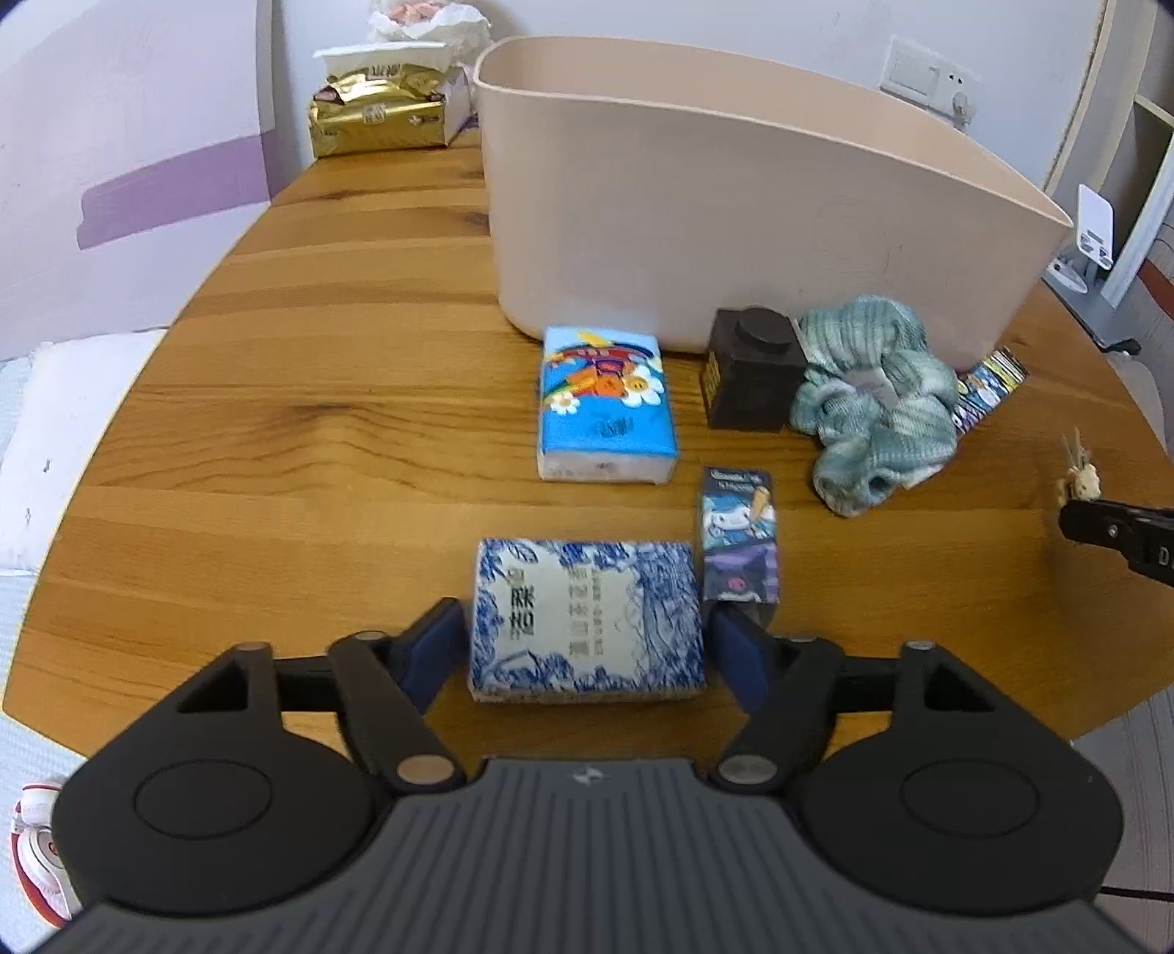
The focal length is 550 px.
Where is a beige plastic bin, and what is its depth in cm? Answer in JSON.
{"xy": [662, 183], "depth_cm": 16.3}
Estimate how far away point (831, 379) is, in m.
0.199
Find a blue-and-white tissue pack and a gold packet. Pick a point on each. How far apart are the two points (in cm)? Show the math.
Blue-and-white tissue pack: at (569, 621), depth ≈ 14.0 cm
Gold packet: at (401, 104), depth ≈ 37.5 cm
Gap across the image ≈ 39.4 cm
Depth gap = 37.5 - 14.0 = 23.5 cm
Distance = √(gap across the image² + depth gap²) = √(39.4² + 23.5²) = 45.9 cm
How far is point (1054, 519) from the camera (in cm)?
20.6
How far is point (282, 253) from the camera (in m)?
0.294
